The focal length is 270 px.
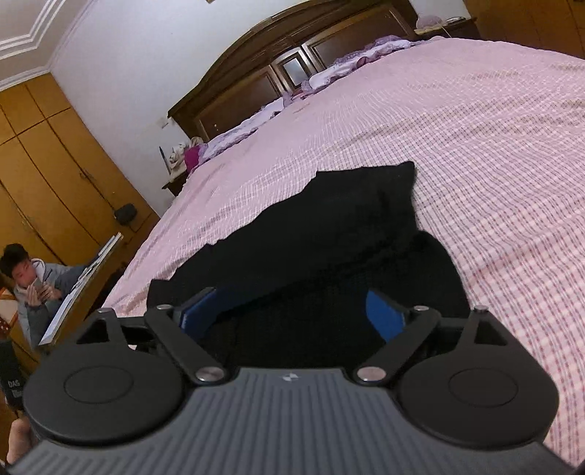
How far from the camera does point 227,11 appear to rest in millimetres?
1623

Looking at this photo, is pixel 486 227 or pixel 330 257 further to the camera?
pixel 330 257

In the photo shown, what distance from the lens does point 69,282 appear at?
108.5 centimetres

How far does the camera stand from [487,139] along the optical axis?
0.280 m

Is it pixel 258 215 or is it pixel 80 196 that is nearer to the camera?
pixel 258 215

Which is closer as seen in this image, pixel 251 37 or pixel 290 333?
pixel 290 333

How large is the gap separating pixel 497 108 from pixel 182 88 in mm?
2366

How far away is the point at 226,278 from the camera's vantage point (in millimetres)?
389

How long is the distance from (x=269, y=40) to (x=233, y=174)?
145.4cm

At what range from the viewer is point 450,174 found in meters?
0.281

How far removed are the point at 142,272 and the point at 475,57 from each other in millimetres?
1180

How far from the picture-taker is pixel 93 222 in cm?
202.3

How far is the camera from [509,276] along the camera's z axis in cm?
15.7

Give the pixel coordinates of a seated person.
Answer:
(33, 281)

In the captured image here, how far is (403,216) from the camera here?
0.893 ft

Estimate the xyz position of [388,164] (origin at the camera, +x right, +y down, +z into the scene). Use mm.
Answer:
(140, -94, 372)

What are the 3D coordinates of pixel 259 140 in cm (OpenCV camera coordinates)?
(-14.0, -38.8, 115.7)

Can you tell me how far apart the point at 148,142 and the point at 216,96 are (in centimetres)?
87.4
